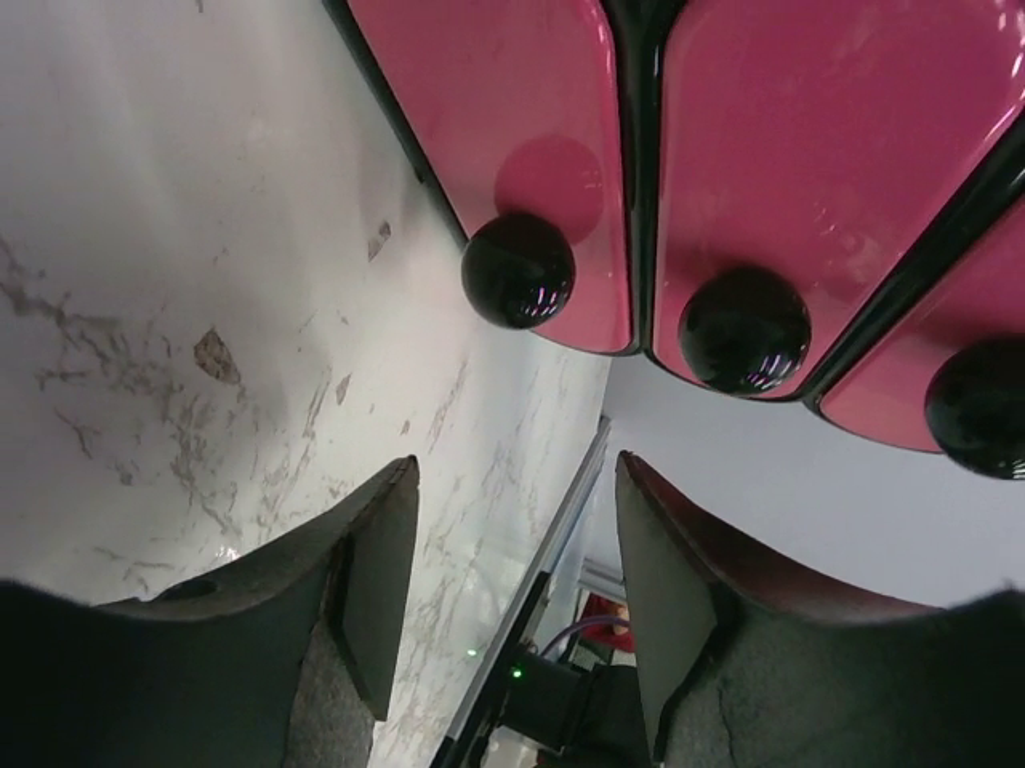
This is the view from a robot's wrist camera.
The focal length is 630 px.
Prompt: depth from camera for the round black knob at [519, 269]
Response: 0.157 meters

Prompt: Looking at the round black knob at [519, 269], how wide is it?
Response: 0.030 meters

